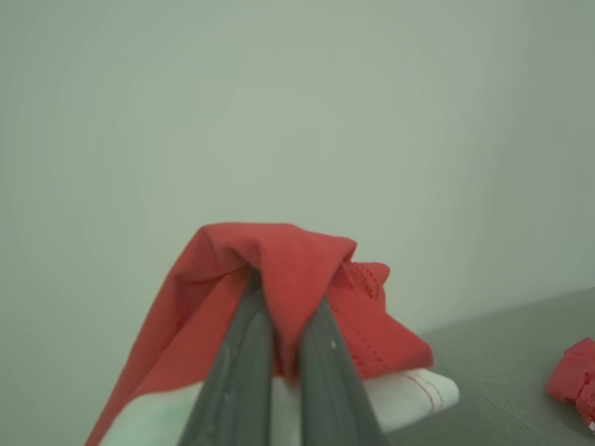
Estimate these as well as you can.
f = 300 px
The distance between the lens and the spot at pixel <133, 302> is 43.3 centimeters.
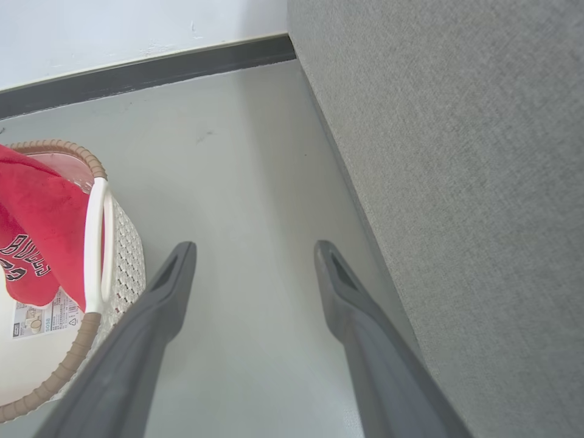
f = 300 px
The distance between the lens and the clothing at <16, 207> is 21.0 centimeters.
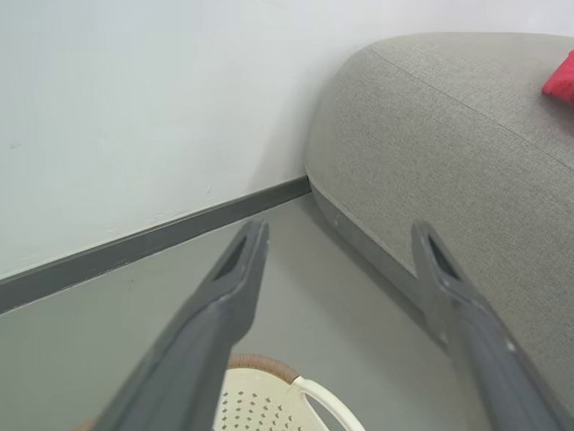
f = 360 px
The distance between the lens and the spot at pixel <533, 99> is 35.6 centimeters.
